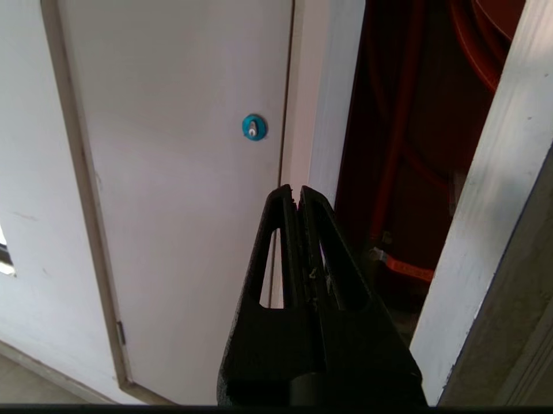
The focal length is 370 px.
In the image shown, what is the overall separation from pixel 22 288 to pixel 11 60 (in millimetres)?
810

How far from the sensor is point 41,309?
4.206 ft

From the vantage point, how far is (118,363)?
1254 mm

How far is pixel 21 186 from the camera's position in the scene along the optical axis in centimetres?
102.4

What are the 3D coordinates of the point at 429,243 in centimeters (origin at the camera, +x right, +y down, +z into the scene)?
(23.5, 5.7, 58.5)

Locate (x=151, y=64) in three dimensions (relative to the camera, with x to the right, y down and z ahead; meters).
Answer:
(-0.244, -0.279, 0.728)

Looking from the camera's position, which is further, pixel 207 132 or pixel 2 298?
pixel 2 298

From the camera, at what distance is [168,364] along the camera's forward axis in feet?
3.814

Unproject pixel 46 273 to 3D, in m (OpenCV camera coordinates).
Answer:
(-0.730, 0.212, 1.165)

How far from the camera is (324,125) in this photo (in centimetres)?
42.2

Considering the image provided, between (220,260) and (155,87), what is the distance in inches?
15.95

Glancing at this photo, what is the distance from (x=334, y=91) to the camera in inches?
15.70

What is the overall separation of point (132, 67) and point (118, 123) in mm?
137

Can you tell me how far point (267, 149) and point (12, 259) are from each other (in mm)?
1038

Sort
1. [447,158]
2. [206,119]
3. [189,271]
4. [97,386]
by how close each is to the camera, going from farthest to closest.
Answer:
[97,386]
[189,271]
[206,119]
[447,158]

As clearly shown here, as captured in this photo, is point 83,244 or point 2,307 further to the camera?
point 2,307

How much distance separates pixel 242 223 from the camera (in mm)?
808

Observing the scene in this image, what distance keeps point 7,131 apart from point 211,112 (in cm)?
61.9

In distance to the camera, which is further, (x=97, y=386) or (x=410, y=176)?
(x=97, y=386)

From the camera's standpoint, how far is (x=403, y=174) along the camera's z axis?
55.2cm

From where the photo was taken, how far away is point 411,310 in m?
0.630

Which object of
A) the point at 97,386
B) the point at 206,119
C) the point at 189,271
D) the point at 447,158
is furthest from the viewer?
the point at 97,386

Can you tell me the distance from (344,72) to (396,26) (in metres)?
0.139
